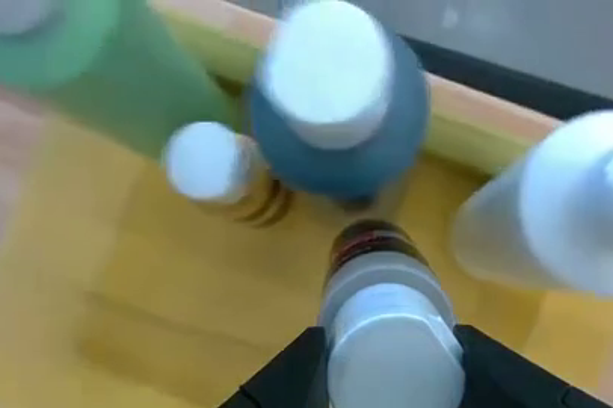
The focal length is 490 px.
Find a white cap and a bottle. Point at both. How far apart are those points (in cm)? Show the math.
White cap: at (394, 355), depth ≈ 9.0 cm
Bottle: at (595, 218), depth ≈ 11.3 cm
Difference in the image plane ≈ 5.5 cm
Depth difference = 11.3 - 9.0 = 2.3 cm
Total distance = sqrt(difference in the image plane^2 + depth difference^2) = sqrt(5.5^2 + 2.3^2) = 6.0 cm
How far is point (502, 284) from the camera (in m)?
0.262
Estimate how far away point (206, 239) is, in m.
0.270
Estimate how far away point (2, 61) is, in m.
0.133
